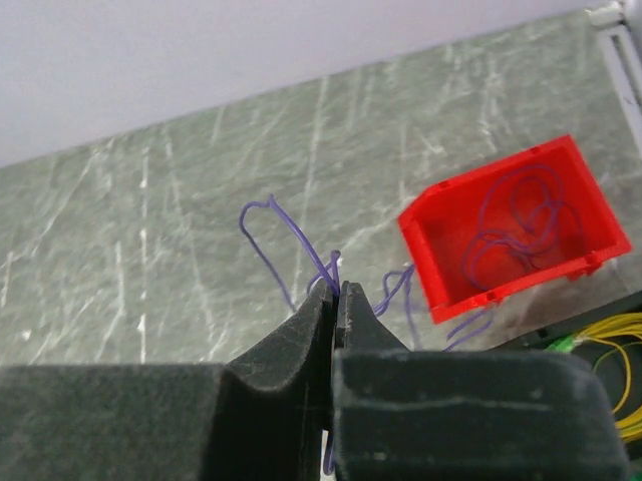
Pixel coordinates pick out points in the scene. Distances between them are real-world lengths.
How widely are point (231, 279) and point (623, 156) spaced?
46.3 centimetres

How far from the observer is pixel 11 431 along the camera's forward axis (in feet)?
0.11

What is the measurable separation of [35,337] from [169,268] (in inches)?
8.27

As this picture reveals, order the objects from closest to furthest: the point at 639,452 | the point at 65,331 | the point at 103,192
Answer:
the point at 639,452, the point at 65,331, the point at 103,192

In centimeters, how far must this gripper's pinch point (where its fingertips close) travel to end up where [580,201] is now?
33.9

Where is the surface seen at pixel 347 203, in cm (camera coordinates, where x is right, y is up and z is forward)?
(3.3, 4.4, 51.8)

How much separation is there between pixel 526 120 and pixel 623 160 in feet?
0.36

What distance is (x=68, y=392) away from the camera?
0.113 ft

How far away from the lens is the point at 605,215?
0.35 m

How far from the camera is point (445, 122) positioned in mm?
507

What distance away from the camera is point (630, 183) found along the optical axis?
425 mm

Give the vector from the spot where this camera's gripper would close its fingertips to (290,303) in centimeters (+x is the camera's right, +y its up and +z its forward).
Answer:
(-4.1, -5.4, 35.8)

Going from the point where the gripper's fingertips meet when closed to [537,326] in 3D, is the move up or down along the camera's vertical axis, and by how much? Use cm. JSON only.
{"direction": "down", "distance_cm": 6.8}

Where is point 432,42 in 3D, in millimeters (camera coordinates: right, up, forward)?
(141, 249, 533)

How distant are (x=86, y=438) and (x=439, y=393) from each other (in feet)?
0.08

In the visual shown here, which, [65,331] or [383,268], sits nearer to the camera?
[383,268]

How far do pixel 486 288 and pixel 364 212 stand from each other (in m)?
0.16

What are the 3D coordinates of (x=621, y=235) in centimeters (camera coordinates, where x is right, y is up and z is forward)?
(25.4, 0.4, 34.6)

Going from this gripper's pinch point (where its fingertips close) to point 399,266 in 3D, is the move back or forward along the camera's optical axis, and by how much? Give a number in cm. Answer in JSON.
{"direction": "forward", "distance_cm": 32.9}

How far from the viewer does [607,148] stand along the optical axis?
0.44m

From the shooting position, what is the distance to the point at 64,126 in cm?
64.0

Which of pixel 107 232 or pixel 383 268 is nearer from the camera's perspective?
pixel 383 268

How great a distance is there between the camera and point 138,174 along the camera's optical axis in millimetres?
628

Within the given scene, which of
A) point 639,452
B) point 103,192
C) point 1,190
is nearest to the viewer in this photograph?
point 639,452

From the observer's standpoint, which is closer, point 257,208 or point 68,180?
point 257,208

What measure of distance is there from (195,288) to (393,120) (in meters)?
0.32

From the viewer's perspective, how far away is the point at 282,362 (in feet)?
0.27
